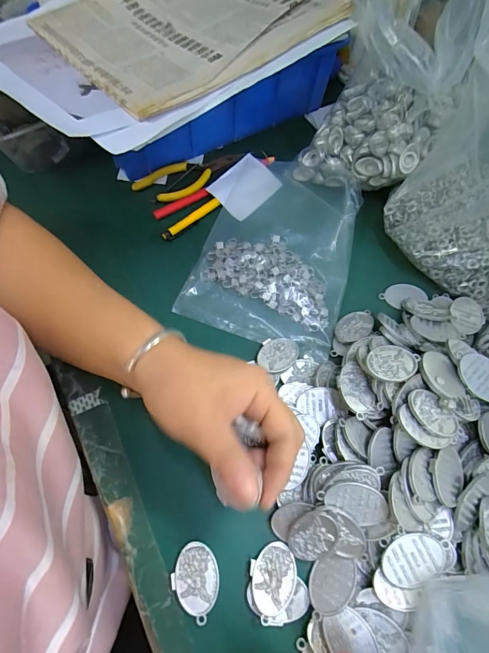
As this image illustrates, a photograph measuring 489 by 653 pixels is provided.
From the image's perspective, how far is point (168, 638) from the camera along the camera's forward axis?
0.234 meters

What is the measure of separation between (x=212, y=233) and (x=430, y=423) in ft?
0.840

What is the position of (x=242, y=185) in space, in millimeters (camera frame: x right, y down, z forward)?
(-2, -154, 385)

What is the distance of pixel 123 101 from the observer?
0.995ft

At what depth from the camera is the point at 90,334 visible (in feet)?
0.757

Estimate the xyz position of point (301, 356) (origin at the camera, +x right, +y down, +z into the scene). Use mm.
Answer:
(52, 27, 324)

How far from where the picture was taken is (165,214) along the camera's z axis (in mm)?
376

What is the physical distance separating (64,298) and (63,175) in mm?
238

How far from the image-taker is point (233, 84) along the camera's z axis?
327 millimetres

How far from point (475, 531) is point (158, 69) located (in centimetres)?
46.4

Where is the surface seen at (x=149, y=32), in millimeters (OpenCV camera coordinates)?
(-98, -303, 365)

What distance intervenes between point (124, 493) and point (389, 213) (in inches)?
13.62

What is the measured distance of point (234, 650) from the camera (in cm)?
23.3

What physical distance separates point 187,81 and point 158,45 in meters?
0.072

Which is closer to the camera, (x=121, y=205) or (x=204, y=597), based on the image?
(x=204, y=597)

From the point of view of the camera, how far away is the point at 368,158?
0.343 meters

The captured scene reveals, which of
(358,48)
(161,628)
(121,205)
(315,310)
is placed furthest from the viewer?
(358,48)

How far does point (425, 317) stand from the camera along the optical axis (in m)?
0.328

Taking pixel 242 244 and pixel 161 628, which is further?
pixel 242 244

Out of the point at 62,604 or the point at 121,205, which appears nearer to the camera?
the point at 62,604

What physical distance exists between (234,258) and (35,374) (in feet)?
0.677

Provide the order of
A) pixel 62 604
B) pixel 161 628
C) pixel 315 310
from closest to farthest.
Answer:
pixel 62 604, pixel 161 628, pixel 315 310

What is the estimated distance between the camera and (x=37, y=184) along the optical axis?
39.1 cm
